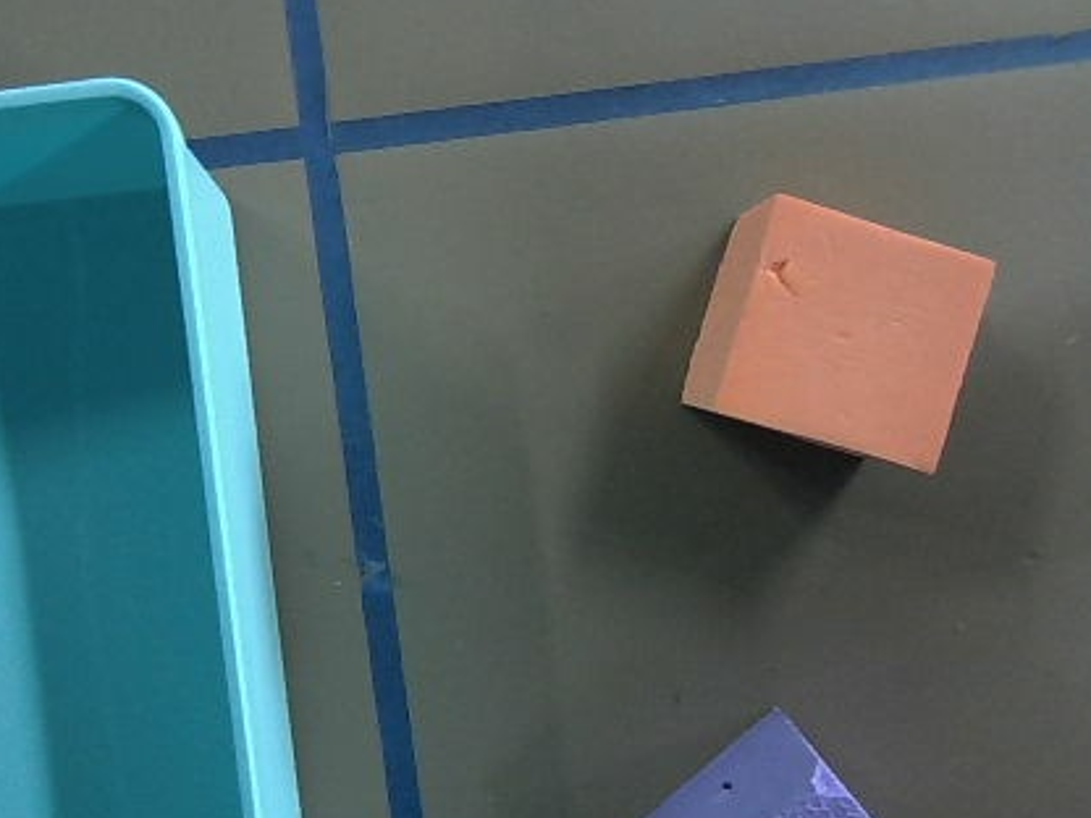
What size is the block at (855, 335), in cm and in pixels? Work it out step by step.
Actual size: about 7.2 cm
Endpoints: (714, 293), (962, 367)
Size in pixels = sqrt((962 - 714)^2 + (367 - 293)^2) = 259 px
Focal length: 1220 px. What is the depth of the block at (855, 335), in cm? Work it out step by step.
Distance from the camera = focal length * actual size / size in pixels = 1220 * 7.2 / 259 = 33.9 cm
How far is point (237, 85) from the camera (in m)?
0.375
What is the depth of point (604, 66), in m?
0.380
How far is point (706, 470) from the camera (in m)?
0.383
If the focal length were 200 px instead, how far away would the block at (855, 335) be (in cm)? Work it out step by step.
Distance from the camera = focal length * actual size / size in pixels = 200 * 7.2 / 259 = 5.6 cm
